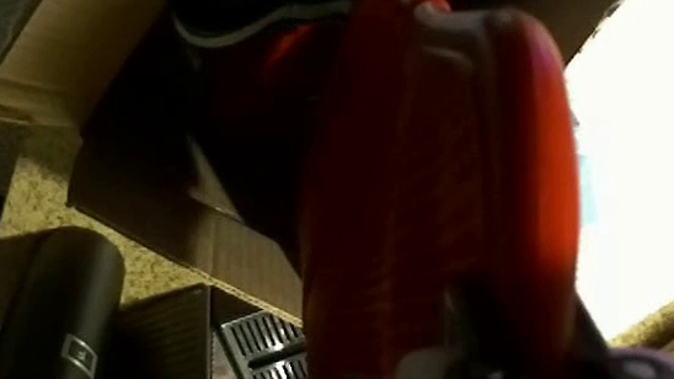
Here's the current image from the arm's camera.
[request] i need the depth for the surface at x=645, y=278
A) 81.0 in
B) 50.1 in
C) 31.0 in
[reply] C
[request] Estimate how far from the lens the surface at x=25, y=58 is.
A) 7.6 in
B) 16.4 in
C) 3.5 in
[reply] B
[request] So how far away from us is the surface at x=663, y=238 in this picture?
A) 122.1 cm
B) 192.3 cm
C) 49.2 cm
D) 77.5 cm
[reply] D
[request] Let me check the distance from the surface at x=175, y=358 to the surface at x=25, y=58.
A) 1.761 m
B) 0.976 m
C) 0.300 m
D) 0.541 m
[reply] C
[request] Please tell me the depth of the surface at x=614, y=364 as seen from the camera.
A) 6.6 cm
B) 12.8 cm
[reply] B
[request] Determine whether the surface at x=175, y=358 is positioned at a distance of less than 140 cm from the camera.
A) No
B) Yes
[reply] B
